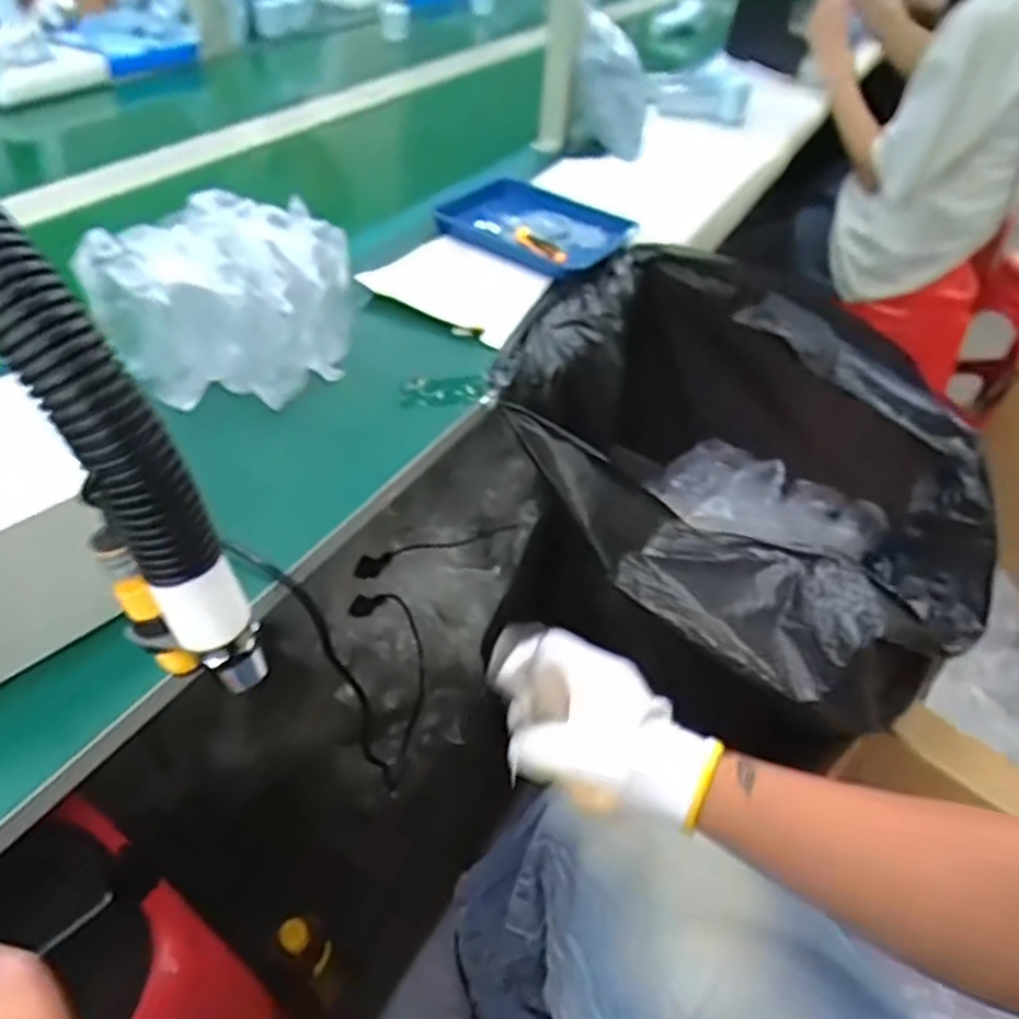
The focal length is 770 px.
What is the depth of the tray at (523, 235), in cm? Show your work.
Opposite edges: (451, 199), (608, 257)
Real size: about 20.0 cm
Size in the image = sqrt((608 - 451)^2 + (257 - 199)^2) = 167 px
Depth = focal length * real size / size in the image = 770 * 20.0 / 167 = 92.2 cm
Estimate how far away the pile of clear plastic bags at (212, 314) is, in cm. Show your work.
Opposite edges: (72, 273), (352, 275)
Real size: about 24.1 cm
Size in the image = sqrt((352 - 72)^2 + (275 - 273)^2) = 280 px
Depth = focal length * real size / size in the image = 770 * 24.1 / 280 = 66.3 cm
